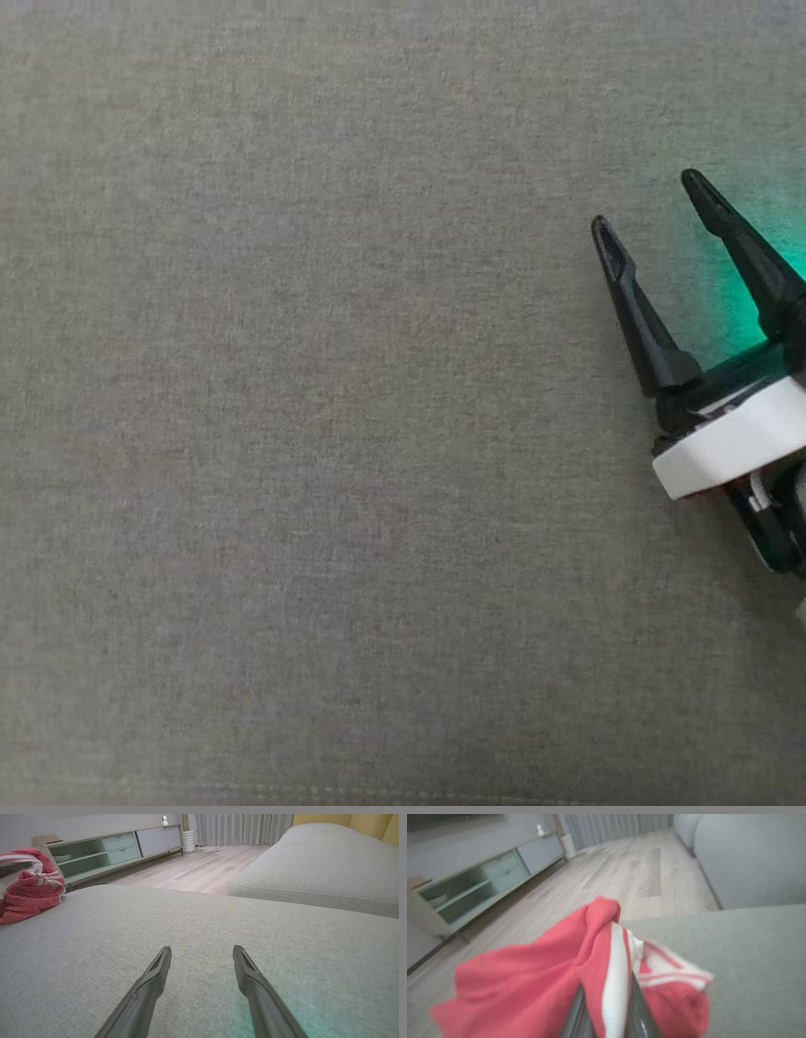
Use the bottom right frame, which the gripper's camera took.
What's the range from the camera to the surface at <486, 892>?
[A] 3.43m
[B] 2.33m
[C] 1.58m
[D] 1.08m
C
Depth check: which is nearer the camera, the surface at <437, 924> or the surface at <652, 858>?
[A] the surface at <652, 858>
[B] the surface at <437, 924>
B
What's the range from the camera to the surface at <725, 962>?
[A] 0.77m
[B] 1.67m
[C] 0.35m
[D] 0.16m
D
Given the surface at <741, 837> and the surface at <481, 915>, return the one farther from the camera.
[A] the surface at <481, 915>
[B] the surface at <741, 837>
A
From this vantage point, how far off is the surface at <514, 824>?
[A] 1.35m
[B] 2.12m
B
